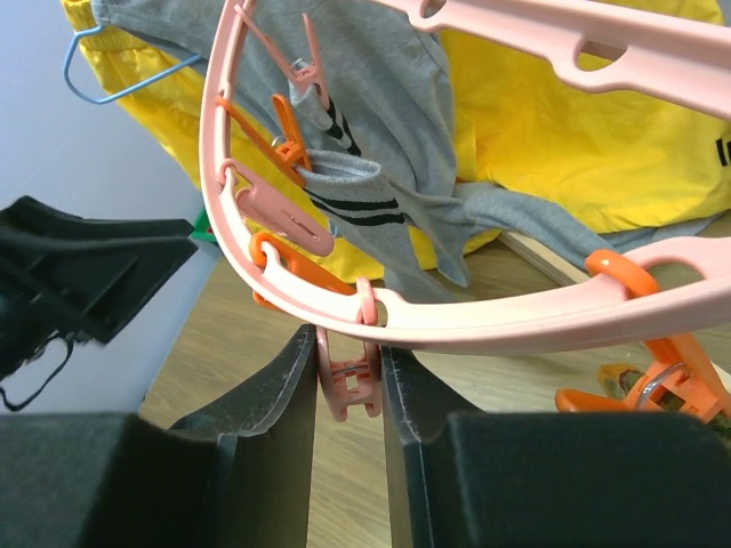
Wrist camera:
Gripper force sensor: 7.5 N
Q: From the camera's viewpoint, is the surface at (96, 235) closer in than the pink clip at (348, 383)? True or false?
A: false
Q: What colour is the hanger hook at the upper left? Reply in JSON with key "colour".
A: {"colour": "light blue"}
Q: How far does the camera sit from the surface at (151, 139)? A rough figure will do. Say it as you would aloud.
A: seventy-eight centimetres
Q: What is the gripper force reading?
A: 7.5 N
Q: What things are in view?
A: Gripper fingers, drying rack, clips, clothes, hanger
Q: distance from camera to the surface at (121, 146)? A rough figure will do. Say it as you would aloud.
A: seventy-five centimetres
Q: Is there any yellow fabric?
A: Yes, there is yellow fabric in the background.
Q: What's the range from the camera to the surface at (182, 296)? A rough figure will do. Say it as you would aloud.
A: eighty-six centimetres
